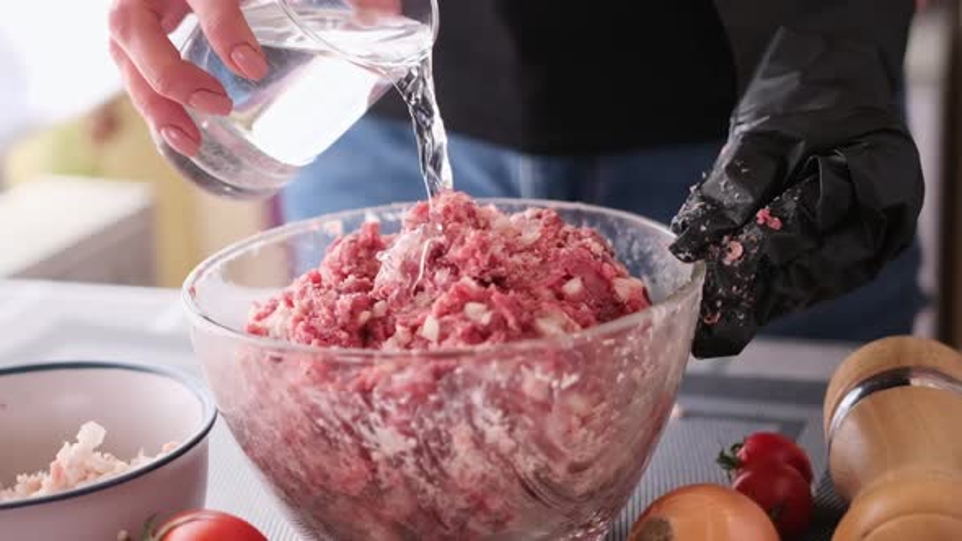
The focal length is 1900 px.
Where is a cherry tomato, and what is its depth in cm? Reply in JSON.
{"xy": [765, 453], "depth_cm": 79.1}
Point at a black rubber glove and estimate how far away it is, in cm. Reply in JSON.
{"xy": [801, 188], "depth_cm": 78.7}
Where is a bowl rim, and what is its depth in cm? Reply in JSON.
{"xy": [426, 354], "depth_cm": 67.8}
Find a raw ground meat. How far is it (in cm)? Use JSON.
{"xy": [454, 284], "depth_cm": 72.2}
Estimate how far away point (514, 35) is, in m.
1.047
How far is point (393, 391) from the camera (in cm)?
68.3
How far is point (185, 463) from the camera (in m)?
0.743
